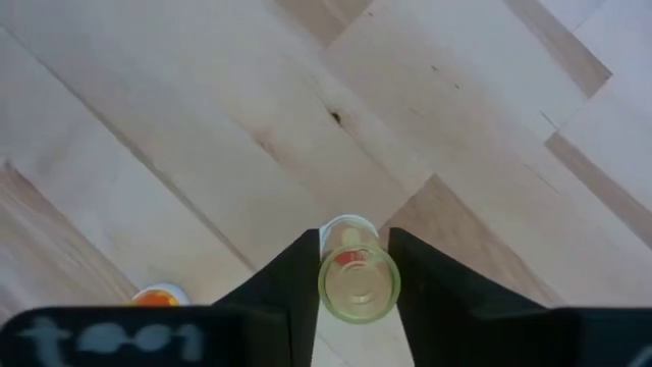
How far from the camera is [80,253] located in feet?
0.499

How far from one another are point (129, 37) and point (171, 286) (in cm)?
11.6

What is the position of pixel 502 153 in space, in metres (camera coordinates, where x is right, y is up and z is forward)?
(0.078, 0.015, 0.147)

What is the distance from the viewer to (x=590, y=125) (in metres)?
0.146

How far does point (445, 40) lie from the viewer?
0.147 metres

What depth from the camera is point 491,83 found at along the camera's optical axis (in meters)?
0.147

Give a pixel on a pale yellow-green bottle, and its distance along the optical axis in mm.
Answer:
[358,285], 86 mm

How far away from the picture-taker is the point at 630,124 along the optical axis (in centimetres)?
14.6

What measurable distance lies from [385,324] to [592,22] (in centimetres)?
16.4

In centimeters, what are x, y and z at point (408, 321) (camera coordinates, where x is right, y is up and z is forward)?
(2.1, -3.6, 8.8)

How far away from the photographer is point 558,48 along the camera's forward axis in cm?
14.6

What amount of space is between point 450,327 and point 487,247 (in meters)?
0.096

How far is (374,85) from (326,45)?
0.028 metres

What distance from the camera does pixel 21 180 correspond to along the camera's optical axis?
15.2cm

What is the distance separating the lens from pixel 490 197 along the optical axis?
0.485 feet

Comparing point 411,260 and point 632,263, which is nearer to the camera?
point 411,260
